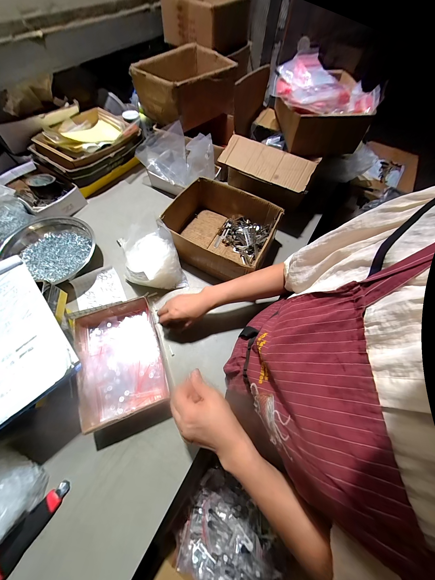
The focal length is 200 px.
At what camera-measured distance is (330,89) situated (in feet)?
1.823

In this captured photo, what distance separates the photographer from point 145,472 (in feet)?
1.339

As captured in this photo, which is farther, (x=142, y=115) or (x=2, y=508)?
(x=142, y=115)

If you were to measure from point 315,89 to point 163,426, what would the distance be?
3.264 feet

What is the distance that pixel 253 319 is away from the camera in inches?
18.28

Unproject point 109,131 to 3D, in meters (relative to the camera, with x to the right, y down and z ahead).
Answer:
(-0.446, -0.652, 0.805)

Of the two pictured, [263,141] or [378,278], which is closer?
[378,278]

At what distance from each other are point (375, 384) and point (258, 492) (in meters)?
0.240

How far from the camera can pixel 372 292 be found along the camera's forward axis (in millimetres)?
197

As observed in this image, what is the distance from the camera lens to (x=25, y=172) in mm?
704

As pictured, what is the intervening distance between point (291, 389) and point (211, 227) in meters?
0.599

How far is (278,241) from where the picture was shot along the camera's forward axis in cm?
70.8

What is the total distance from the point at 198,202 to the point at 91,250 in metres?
0.386

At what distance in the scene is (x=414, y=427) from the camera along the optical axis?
153mm

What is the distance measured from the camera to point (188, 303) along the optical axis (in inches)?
18.49

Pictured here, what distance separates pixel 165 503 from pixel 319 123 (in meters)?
1.004

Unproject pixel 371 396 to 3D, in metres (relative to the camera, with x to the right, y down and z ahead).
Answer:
(0.138, 0.095, 0.175)

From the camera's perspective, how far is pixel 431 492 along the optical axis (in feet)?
0.459

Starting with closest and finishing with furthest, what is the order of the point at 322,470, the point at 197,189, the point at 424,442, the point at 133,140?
the point at 424,442
the point at 322,470
the point at 197,189
the point at 133,140

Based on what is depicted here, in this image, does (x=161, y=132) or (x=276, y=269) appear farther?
(x=161, y=132)

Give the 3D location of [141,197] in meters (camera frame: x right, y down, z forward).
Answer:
(-0.298, -0.363, 0.766)

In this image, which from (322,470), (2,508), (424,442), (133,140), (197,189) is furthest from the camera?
(133,140)

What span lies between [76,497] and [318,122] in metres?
1.079
